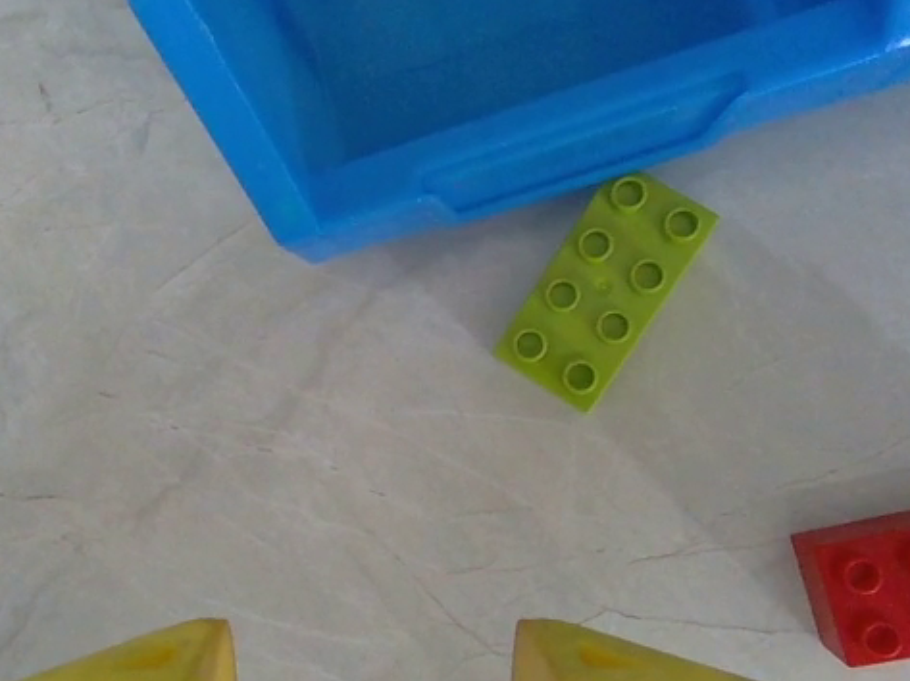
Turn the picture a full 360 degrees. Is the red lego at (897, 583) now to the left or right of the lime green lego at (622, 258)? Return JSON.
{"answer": "right"}

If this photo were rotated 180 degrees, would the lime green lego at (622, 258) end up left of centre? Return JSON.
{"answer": "yes"}

